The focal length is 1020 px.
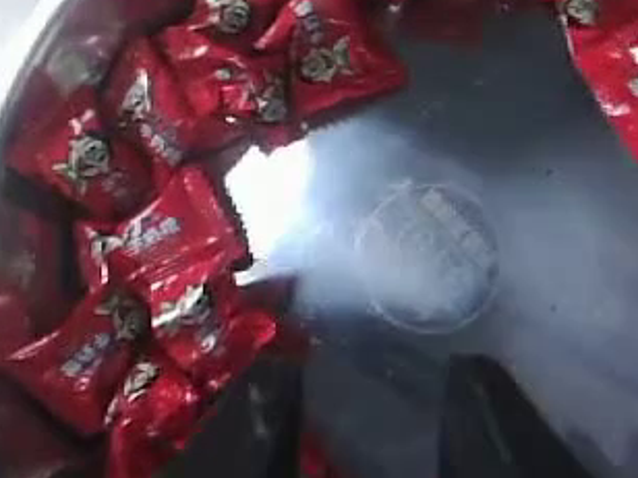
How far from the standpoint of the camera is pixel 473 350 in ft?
0.825

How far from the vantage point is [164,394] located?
10.19 inches

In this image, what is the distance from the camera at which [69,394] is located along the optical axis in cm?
26.7

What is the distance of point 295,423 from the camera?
0.350 feet

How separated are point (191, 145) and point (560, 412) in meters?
0.120

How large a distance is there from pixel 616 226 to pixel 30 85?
0.158m

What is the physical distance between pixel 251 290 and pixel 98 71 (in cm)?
7.6

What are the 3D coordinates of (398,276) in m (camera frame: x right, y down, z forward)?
(0.021, 0.010, 0.263)

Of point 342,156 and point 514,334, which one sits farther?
point 342,156

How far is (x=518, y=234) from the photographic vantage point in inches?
10.00

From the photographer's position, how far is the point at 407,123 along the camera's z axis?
271mm

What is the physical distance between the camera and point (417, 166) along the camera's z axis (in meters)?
0.268

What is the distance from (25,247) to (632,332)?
162mm

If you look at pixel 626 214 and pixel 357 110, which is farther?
pixel 357 110

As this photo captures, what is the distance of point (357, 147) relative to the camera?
10.81 inches

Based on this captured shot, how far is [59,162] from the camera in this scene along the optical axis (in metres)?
0.279

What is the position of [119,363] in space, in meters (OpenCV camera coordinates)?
(-0.051, 0.031, 0.268)

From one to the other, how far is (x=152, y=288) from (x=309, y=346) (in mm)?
43

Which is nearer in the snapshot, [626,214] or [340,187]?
[626,214]

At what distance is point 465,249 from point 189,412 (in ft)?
0.261

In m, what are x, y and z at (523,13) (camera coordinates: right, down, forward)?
(0.054, -0.059, 0.263)
